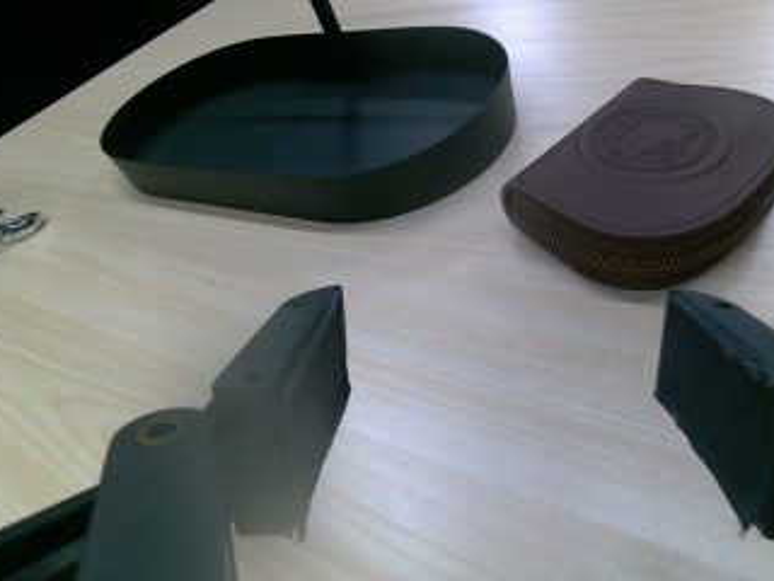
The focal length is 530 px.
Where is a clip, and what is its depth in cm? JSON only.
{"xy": [6, 231], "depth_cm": 34.9}
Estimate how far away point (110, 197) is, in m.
0.351
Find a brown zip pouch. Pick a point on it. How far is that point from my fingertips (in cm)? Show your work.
Where the fingertips would meet: pixel (497, 320), depth ≈ 11.2 cm
Brown zip pouch: pixel (644, 197), depth ≈ 19.1 cm
Ahead = object depth − fingertip depth = 19.1 − 11.2 = 7.9 cm
Right of the fingertips ≈ 6.0 cm
Down from the fingertips ≈ -4.0 cm
Distance = √(ahead² + right² + down²) = √(7.9² + 6.0² + (-4.0)²) = 10.7 cm
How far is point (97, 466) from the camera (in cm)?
20.0
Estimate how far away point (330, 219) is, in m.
0.268
